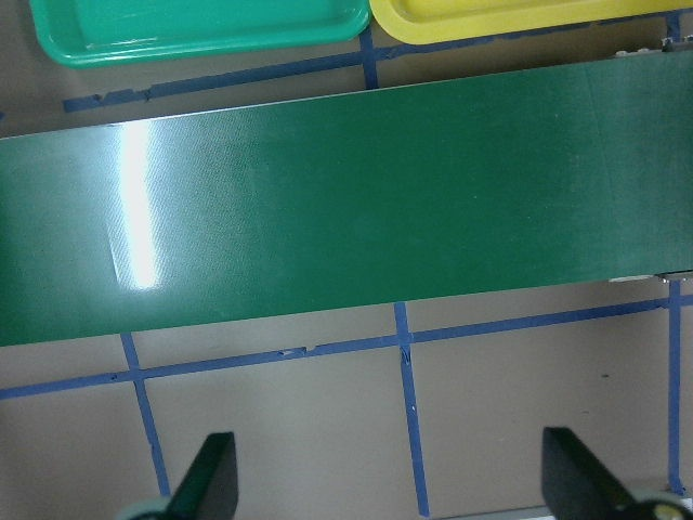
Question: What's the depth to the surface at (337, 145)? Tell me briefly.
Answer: Estimated at 34.2 cm.

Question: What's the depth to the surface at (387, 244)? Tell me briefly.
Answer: The depth is 35.5 cm.

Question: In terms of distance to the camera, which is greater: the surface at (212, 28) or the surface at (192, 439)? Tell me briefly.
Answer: The more distant is the surface at (192, 439).

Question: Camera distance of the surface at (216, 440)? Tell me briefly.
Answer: 13.9 cm.

